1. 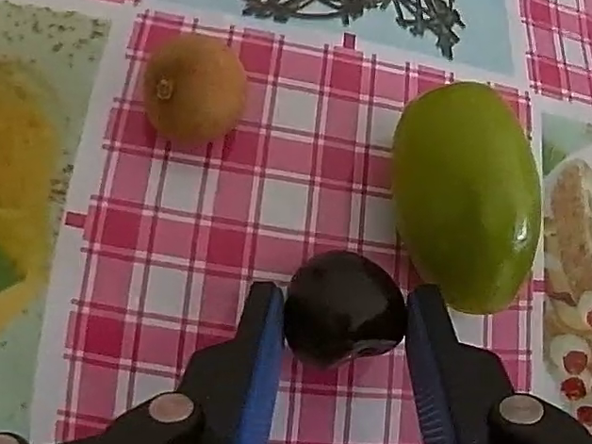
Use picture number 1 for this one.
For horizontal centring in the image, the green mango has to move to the left.
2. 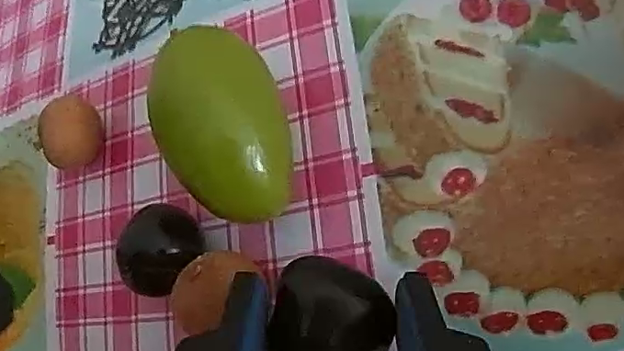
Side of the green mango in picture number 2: left.
